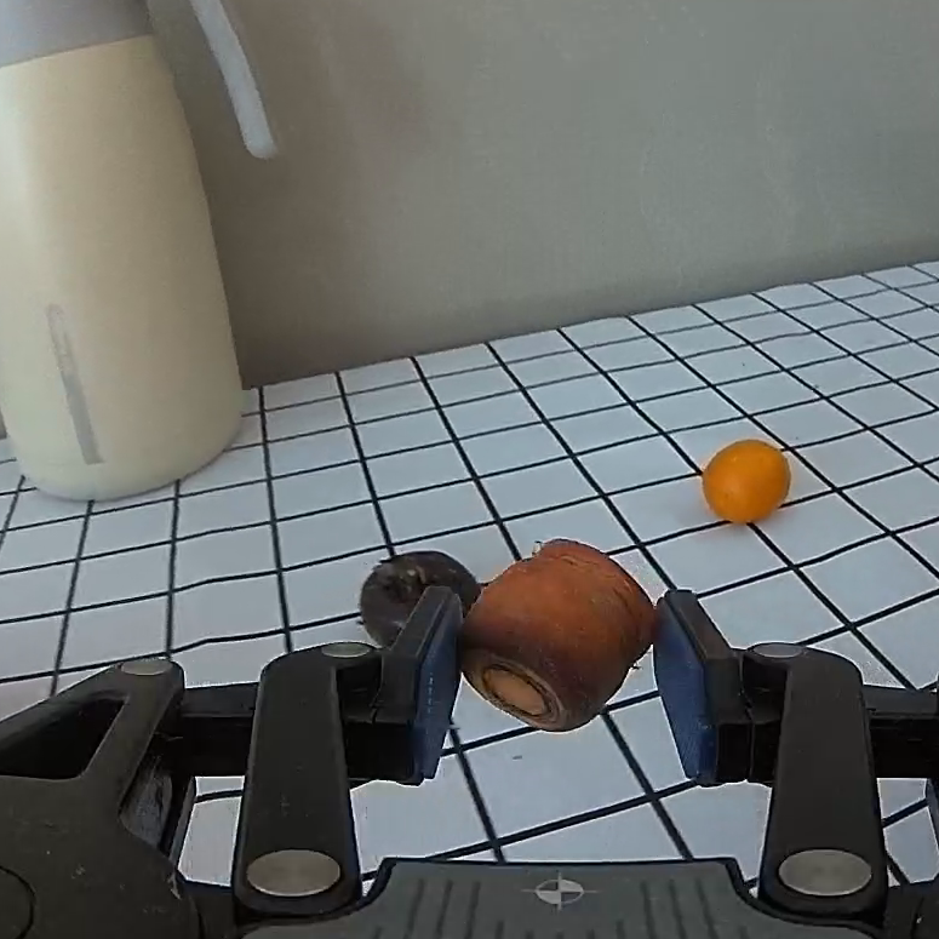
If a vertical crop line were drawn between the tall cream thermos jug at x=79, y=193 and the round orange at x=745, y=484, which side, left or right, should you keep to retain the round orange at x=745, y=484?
right
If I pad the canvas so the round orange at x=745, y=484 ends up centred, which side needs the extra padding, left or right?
right
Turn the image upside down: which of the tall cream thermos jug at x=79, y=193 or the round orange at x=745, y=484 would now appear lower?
the tall cream thermos jug
